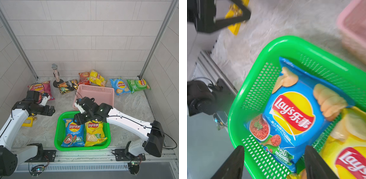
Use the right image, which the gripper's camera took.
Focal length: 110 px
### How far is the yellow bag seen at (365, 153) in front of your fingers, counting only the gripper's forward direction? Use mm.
Close to 37 mm.

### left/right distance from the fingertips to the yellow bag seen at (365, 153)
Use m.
0.131 m right, more or less.

